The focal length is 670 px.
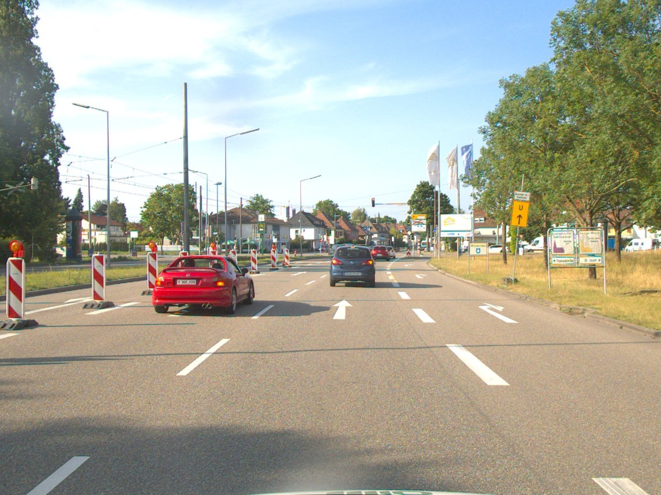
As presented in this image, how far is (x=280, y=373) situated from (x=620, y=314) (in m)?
8.99

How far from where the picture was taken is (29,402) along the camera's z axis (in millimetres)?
6476

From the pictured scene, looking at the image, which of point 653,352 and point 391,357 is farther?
point 653,352

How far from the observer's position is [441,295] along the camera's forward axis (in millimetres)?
20736

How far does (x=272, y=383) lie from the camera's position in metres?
7.46

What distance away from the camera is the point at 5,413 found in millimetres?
6045

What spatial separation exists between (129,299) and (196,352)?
9.24 metres

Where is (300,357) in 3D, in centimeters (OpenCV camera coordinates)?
(-41, 144, 918)

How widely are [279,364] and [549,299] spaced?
11945 mm

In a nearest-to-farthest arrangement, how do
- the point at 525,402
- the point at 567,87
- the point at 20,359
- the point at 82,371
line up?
the point at 525,402, the point at 82,371, the point at 20,359, the point at 567,87

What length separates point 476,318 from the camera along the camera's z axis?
14287 millimetres

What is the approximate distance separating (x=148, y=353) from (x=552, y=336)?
22.2ft

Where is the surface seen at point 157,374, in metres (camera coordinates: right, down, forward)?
(-2.05, 1.43, 7.93)

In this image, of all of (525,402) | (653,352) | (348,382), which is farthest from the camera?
(653,352)

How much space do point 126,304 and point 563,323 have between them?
33.5 ft

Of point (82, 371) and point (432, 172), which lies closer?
point (82, 371)

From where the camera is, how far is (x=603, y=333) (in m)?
12.1

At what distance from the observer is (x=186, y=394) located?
688 cm

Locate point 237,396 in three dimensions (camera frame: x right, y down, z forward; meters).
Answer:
(-0.94, 1.45, 6.83)

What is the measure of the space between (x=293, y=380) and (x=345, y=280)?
16.7 meters

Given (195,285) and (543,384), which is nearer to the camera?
(543,384)

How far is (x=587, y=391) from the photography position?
282 inches

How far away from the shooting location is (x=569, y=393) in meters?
7.01
